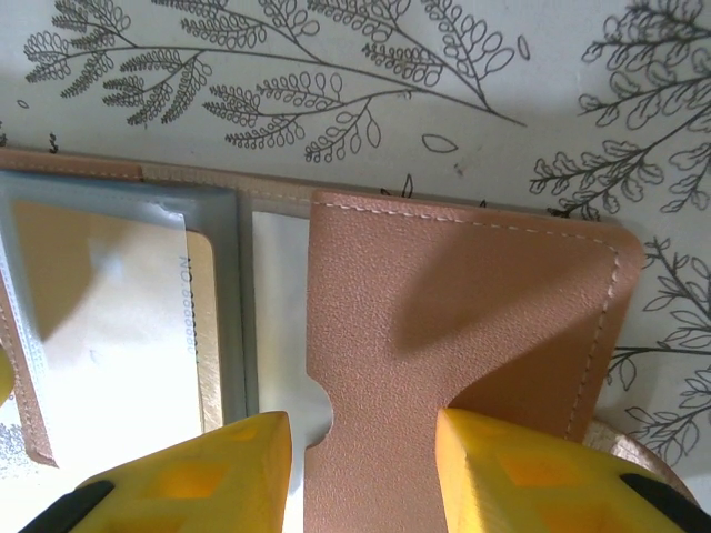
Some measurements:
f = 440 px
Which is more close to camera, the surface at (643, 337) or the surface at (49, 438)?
The surface at (643, 337).
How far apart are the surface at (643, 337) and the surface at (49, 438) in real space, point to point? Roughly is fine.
0.15 meters.
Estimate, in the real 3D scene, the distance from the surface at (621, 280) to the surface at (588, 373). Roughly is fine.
0.02 meters.
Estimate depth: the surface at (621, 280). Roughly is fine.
0.07 meters.
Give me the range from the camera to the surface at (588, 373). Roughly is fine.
0.08 meters.
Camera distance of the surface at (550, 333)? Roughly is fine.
0.08 meters.
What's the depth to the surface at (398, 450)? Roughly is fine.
0.10 meters.
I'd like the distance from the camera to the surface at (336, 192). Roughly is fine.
0.09 meters.
